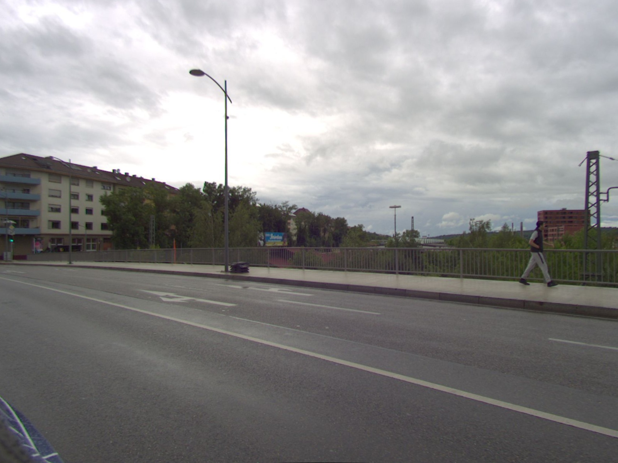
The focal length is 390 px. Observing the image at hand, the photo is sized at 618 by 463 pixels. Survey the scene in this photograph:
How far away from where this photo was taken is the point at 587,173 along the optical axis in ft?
52.5

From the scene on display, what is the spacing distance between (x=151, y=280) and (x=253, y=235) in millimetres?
21982

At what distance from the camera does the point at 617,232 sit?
210ft

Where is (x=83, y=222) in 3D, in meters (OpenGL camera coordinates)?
(-46.53, 1.87, -81.71)

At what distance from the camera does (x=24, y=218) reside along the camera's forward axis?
71.8 meters

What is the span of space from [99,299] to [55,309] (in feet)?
4.27

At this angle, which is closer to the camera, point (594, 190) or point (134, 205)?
point (594, 190)

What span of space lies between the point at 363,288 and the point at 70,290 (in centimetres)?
897

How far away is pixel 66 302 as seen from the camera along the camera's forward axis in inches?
377

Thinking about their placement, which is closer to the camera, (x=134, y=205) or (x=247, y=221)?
(x=247, y=221)

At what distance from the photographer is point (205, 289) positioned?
12194mm

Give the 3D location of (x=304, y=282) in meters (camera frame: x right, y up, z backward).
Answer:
(-0.14, -1.71, -13.30)

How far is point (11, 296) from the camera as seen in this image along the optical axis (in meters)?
11.1

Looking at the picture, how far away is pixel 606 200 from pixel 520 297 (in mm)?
11095

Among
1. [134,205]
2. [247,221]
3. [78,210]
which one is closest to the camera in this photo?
[247,221]

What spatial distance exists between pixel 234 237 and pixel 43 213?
57.3m

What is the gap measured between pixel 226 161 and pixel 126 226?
5671 cm

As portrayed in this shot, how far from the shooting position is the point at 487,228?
136 feet

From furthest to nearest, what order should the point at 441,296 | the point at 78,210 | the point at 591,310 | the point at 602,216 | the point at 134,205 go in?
the point at 78,210
the point at 134,205
the point at 602,216
the point at 441,296
the point at 591,310

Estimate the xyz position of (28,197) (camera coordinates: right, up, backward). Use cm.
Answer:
(-5005, 585, -7085)

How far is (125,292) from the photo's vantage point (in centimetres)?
1139

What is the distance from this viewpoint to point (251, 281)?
15.1 metres

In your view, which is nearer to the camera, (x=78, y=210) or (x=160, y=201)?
(x=160, y=201)
